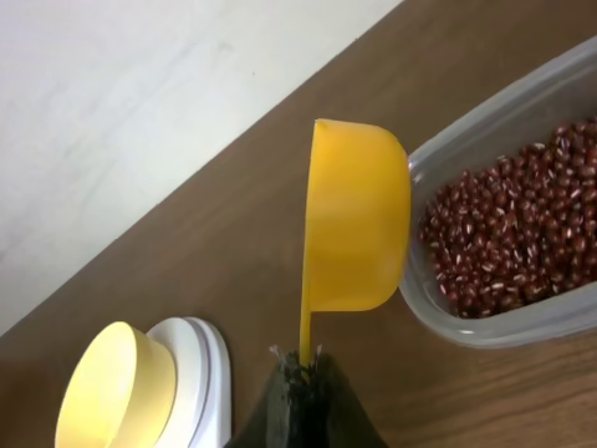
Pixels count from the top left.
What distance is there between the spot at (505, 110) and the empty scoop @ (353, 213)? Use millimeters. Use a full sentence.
Going straight from the spot at (505, 110) to the empty scoop @ (353, 213) covers 153 millimeters.
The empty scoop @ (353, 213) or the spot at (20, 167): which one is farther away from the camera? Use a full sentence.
Seen from the camera, of the empty scoop @ (353, 213) and the spot at (20, 167) the further one is the spot at (20, 167).
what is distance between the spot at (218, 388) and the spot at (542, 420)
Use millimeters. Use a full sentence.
The Euclidean distance from the spot at (218, 388) to the spot at (542, 420) measures 236 millimeters.
